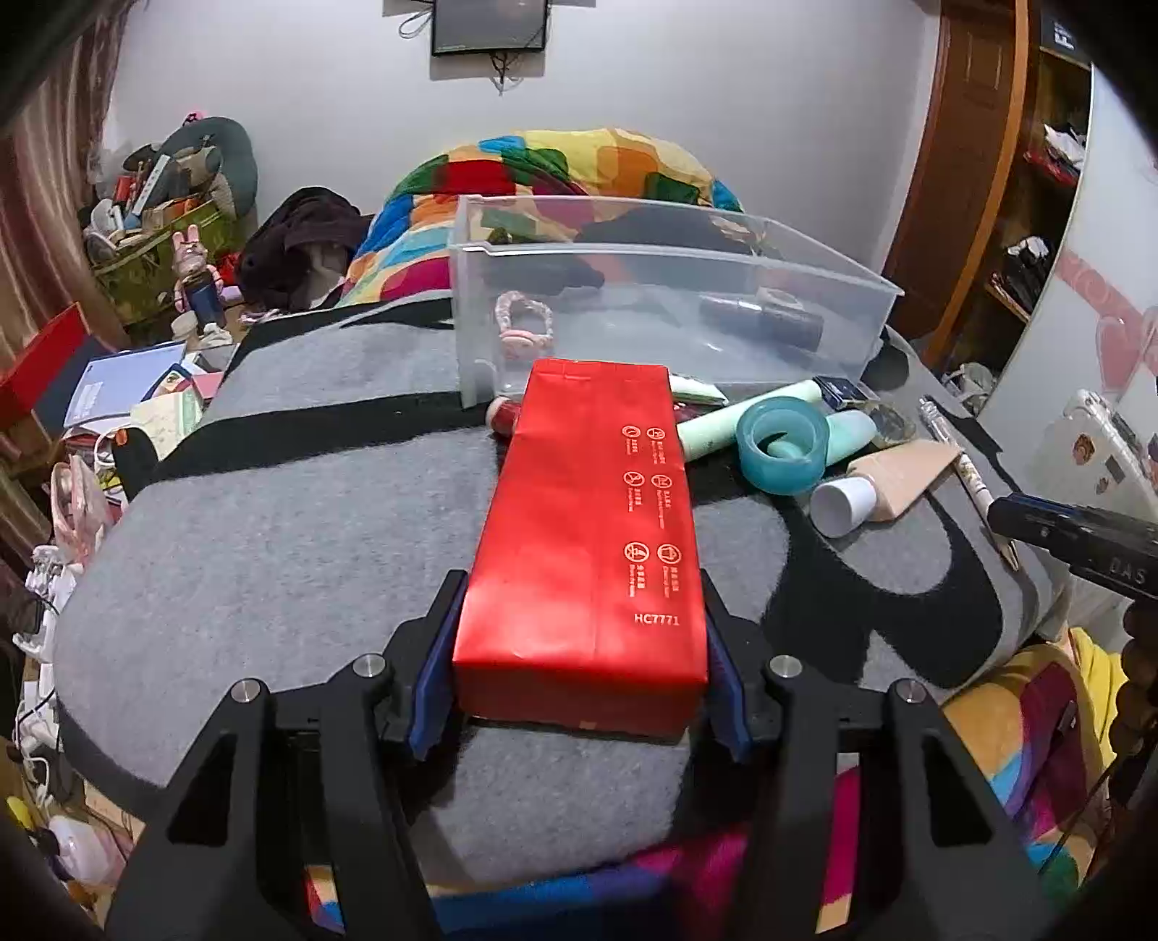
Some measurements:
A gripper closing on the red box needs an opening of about 53 millimetres.
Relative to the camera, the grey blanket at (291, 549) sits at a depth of 131 millimetres.
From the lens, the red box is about 111 millimetres away.
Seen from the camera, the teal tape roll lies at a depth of 173 millimetres.
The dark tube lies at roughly 202 millimetres from the camera.
